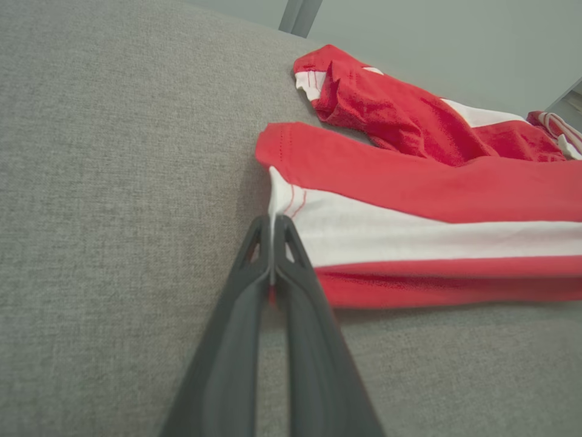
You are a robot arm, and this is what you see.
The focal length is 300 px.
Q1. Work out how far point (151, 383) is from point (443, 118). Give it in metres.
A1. 0.267

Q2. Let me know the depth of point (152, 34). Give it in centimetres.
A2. 21.1

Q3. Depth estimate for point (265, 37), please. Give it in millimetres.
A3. 295

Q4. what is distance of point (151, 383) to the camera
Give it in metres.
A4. 0.098

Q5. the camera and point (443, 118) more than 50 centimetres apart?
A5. No.

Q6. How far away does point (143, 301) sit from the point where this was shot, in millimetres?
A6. 108

